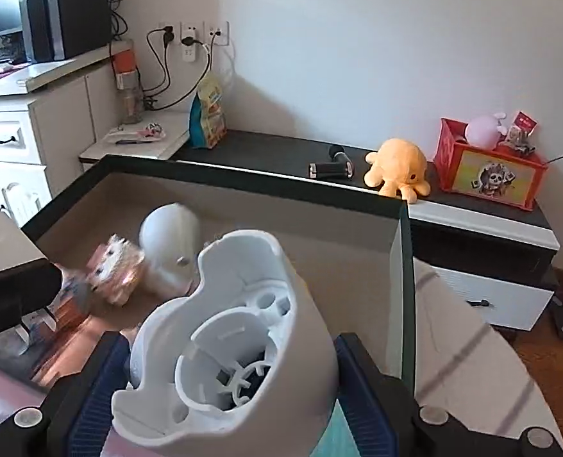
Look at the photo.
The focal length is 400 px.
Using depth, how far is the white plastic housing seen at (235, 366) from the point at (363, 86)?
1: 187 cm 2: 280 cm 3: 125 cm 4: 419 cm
3
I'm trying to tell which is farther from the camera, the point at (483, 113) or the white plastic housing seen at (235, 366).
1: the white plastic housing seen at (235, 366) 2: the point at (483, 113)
2
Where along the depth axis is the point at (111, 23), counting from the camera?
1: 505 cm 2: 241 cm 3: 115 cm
3
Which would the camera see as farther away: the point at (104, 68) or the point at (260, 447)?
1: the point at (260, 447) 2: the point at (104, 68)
2
